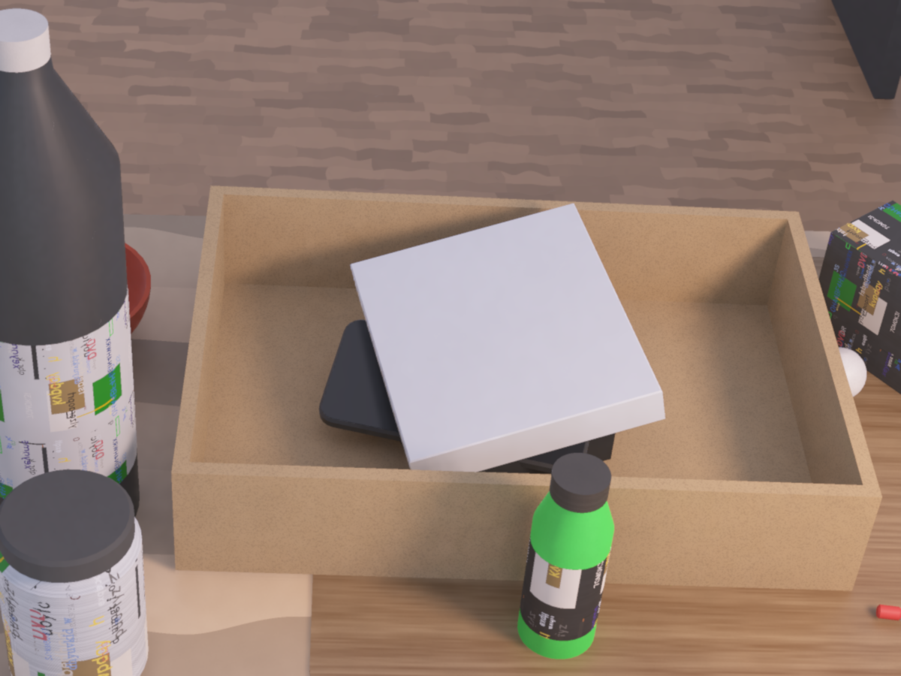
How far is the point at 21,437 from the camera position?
92.3 centimetres

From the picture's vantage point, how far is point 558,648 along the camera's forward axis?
0.95 m

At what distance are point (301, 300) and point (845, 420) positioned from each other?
1.198 ft

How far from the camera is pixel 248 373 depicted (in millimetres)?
1104

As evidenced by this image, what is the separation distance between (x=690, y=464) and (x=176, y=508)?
31.5 centimetres

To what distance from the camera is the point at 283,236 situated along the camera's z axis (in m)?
1.15

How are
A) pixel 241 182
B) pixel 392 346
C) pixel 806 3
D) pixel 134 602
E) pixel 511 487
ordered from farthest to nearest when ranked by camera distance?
pixel 806 3 > pixel 241 182 > pixel 392 346 > pixel 511 487 > pixel 134 602

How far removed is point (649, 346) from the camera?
1152 millimetres

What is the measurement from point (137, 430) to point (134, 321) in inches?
2.70

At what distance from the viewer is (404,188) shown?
2.60 meters

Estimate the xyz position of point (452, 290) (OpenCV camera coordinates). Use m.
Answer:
(0.001, -0.029, 1.066)

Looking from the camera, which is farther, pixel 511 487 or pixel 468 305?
pixel 468 305

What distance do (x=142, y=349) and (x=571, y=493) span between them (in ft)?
1.17

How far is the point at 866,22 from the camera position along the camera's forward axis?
292.1 cm

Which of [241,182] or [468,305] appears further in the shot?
[241,182]

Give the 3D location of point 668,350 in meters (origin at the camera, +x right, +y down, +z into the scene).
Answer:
(0.141, 0.008, 1.151)

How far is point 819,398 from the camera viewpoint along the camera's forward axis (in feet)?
3.46

